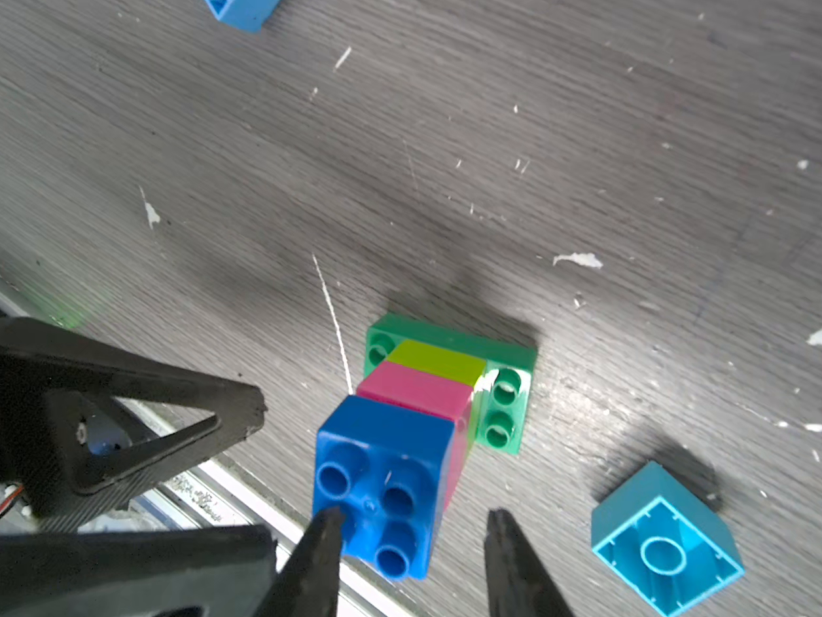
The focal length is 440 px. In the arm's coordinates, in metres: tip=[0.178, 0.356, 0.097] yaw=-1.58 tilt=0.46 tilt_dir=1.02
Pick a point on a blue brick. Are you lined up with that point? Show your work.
Blue brick: at (383, 471)
Spot straight below the gripper: (452, 477)
Error right in the picture ~ -0.016 m
Error up in the picture ~ 0.002 m
Picture right, in the arm's axes = (cos(yaw), sin(yaw)) = (cos(-1.58), sin(-1.58)) = (-0.009, -1.000)
Picture up, in the arm's axes = (-sin(yaw), cos(yaw)) = (1.000, -0.009)
Move = error right * picture right + error up * picture up = -0.016 * (-0.009, -1.000) + 0.002 * (1.000, -0.009) = (0.002, 0.016) m
Target = tip + move = (0.178, 0.356) + (0.002, 0.016) = (0.180, 0.372) m
Length of the move = sqrt(0.002**2 + 0.016**2) = 0.016 m
Lined up (within 0.02 m)? 0.016 < 0.02, so yes
